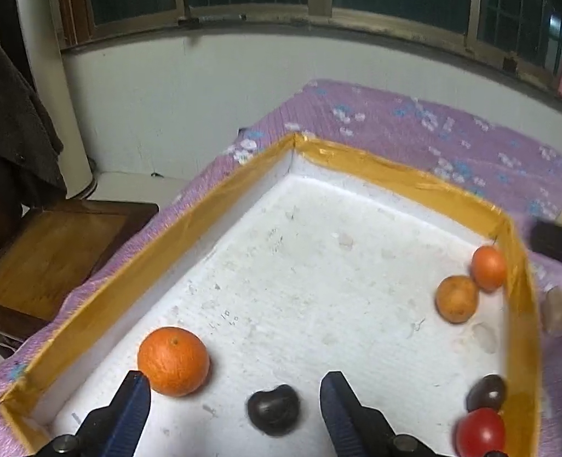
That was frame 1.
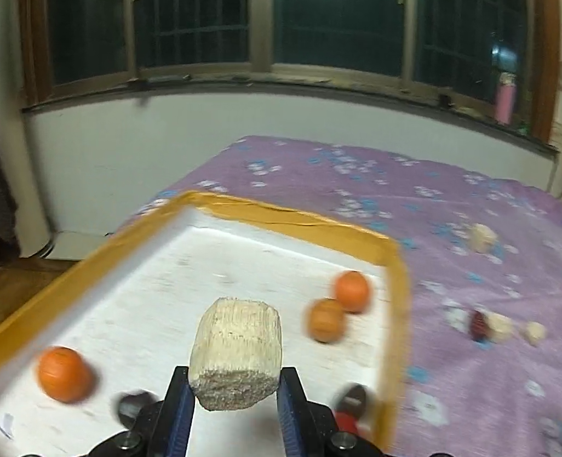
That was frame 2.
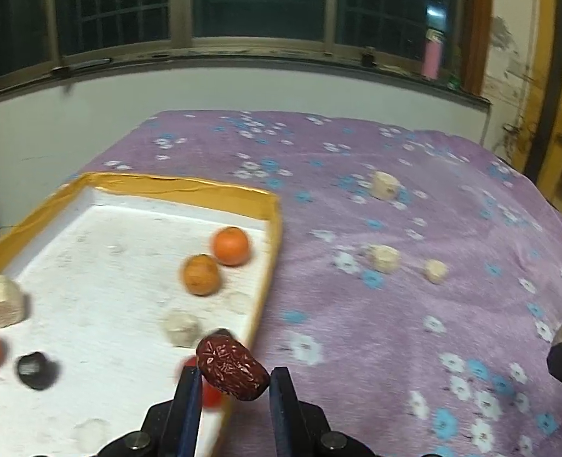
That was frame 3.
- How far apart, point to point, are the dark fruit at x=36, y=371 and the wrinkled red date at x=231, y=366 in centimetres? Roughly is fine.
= 14
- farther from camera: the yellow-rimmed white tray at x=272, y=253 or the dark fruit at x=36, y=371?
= yellow-rimmed white tray
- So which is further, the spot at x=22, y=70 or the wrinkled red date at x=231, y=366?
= spot at x=22, y=70
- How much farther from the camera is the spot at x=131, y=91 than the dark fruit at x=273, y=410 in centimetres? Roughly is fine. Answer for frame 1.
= 136
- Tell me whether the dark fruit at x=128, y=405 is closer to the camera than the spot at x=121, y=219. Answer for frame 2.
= Yes
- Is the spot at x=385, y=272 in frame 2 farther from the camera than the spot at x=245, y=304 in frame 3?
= Yes
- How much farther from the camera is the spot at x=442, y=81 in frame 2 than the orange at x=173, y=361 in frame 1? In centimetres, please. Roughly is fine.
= 117
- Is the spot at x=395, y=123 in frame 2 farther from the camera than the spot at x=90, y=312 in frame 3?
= Yes
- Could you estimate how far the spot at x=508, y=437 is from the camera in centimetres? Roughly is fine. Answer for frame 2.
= 16
